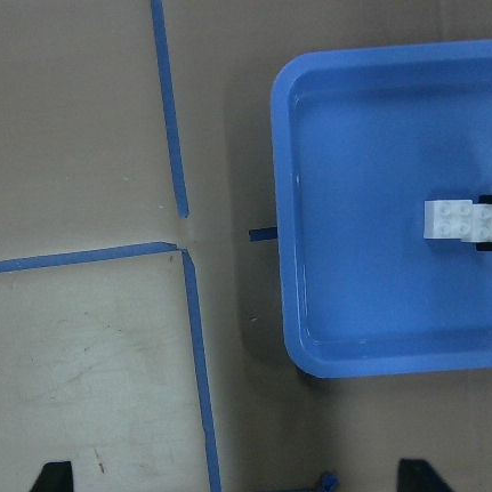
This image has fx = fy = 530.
> What is the separation between the fingertips and the blocks at pixel (462, 218)? Reply in plain English.
The blocks at pixel (462, 218) sit 0.364 m from the gripper's fingertips.
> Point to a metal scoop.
No metal scoop in view, so I can't say.
